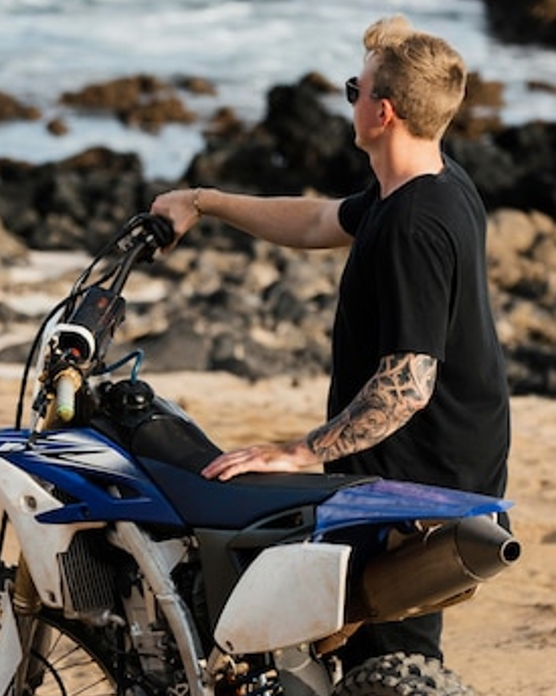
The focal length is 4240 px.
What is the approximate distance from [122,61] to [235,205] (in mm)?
52616

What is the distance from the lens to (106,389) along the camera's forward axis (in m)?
10.0

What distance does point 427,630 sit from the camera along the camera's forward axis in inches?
399

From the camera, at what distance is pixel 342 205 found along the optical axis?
10413 millimetres

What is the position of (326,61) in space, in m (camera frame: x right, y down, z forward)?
(0.71, -4.18, 62.05)

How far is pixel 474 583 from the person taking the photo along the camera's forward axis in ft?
28.6

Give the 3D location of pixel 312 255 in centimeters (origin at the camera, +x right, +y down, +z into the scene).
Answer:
(27, -73, 3350)

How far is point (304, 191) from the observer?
46.9 metres

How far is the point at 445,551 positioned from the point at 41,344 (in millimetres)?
1677

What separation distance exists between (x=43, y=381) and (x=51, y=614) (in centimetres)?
78

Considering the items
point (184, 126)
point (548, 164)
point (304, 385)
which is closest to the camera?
point (304, 385)

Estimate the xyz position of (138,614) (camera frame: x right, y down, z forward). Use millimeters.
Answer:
(-334, 636, 10133)

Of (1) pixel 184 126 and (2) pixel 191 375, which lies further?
(1) pixel 184 126

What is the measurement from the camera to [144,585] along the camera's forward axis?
394 inches

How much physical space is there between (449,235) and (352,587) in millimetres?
824

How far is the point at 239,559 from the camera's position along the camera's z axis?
9.49 metres

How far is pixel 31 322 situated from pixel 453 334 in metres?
19.7

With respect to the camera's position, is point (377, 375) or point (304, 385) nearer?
point (377, 375)

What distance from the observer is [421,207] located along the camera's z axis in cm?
936

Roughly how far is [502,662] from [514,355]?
13.4 m

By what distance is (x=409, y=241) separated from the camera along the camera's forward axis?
30.5 ft

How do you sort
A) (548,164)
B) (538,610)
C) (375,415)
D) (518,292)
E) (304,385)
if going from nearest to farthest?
(375,415) → (538,610) → (304,385) → (518,292) → (548,164)

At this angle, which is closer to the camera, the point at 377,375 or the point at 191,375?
the point at 377,375
